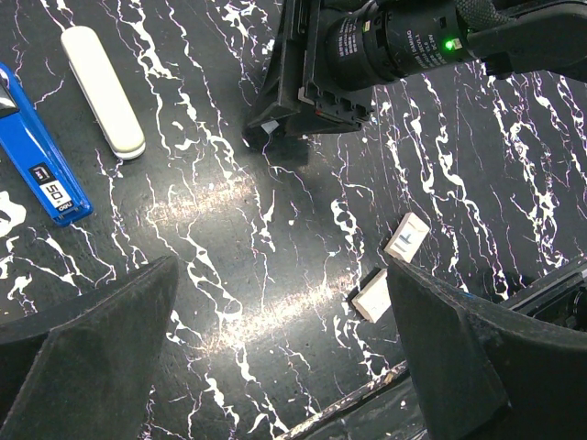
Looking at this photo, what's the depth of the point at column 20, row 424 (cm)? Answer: About 6.8 centimeters.
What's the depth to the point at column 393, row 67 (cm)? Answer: About 25.2 centimeters.
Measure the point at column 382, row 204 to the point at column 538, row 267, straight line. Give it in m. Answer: About 0.266 meters.
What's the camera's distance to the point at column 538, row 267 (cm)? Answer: About 49.9 centimeters.
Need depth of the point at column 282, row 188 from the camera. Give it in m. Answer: About 0.383 meters.
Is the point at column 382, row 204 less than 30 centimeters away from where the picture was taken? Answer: No.
